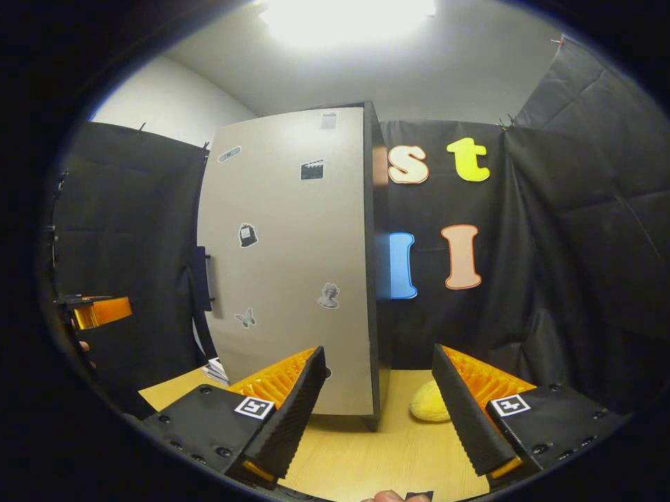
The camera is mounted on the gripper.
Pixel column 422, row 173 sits 90 centimeters from the camera.
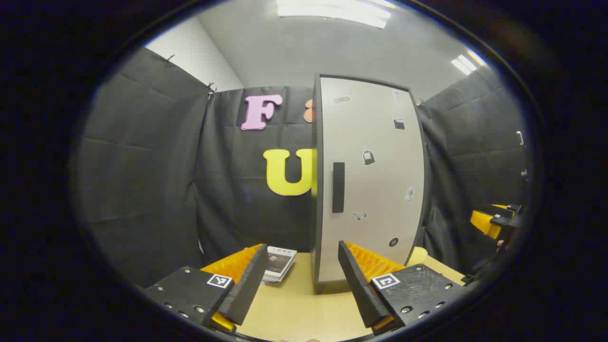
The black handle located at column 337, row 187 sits 38 centimeters from the camera.
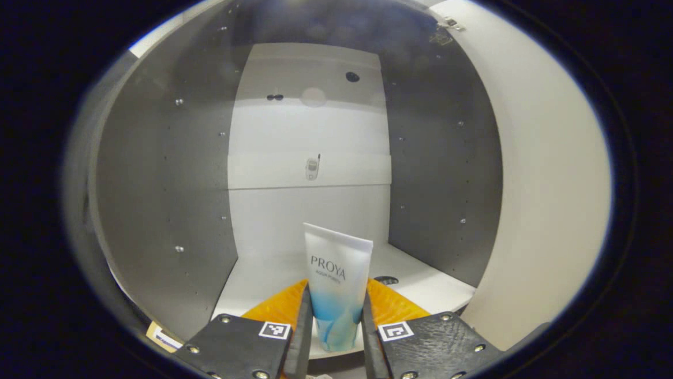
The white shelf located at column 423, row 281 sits 25 centimeters from the camera.
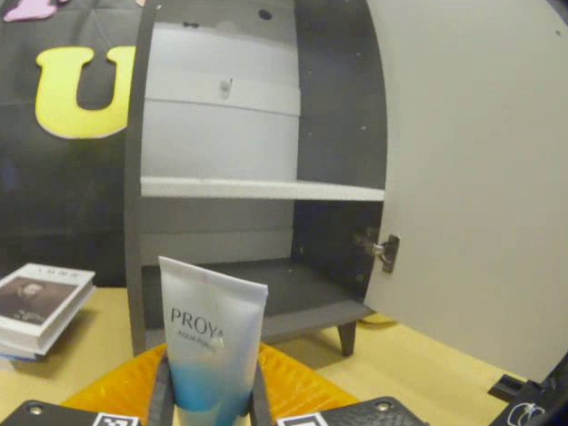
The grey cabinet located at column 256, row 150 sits 63 centimeters from the camera.
